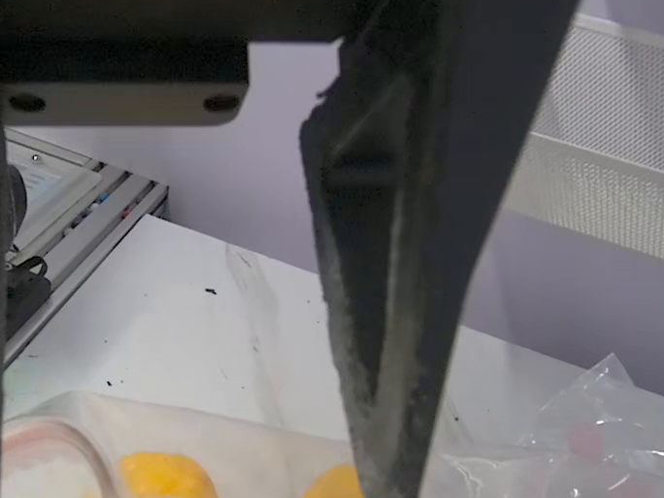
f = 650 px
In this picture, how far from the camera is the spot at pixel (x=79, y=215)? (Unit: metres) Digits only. 0.571
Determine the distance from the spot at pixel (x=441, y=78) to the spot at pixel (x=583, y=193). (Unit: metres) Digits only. 0.379
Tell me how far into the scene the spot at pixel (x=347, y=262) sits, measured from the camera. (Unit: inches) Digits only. 5.2
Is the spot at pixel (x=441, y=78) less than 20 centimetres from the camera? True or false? True.
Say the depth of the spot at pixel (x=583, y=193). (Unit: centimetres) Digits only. 45.2
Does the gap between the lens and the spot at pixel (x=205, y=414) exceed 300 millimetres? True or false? True.
